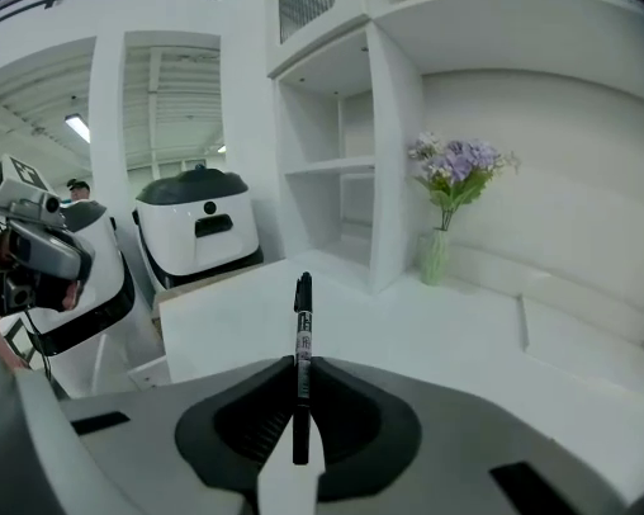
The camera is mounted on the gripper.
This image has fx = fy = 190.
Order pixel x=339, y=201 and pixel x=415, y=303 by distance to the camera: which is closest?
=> Pixel x=415, y=303.
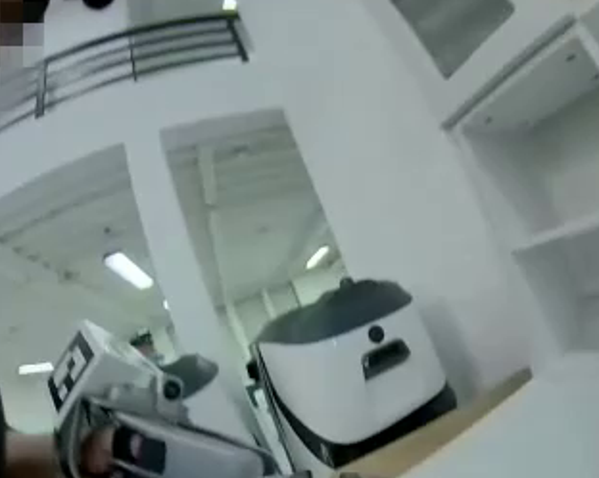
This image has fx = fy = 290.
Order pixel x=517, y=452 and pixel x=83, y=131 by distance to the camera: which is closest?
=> Pixel x=517, y=452.
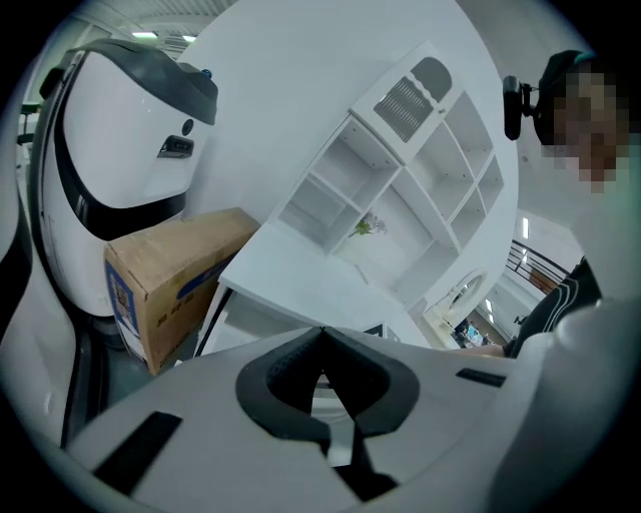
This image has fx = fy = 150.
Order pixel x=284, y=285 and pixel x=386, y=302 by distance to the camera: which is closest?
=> Pixel x=284, y=285.
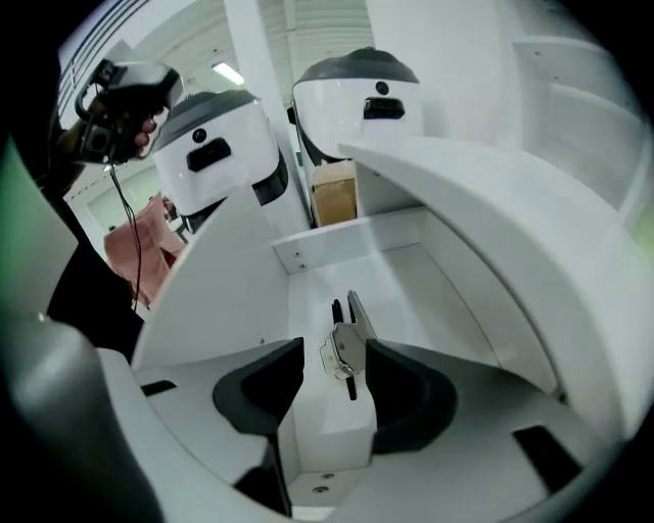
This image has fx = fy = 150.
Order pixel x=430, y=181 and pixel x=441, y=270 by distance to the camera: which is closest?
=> Pixel x=430, y=181.
